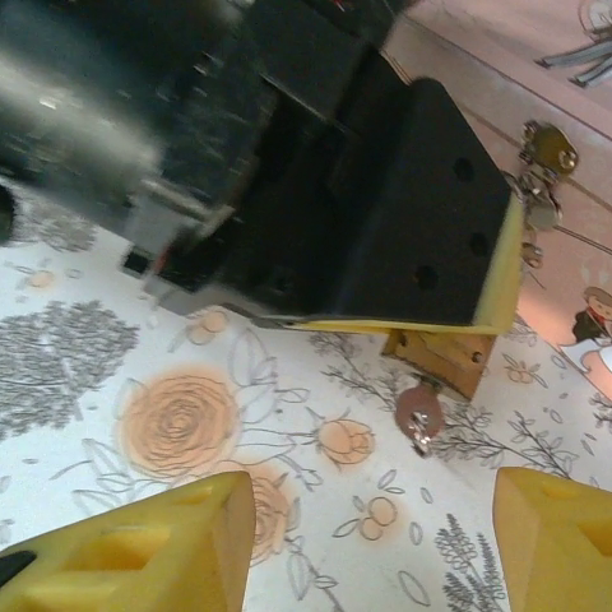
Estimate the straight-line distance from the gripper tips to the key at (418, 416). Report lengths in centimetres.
4.8 cm

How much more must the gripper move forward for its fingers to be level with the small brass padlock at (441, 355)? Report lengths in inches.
1.9 in

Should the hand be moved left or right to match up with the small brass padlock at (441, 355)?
right

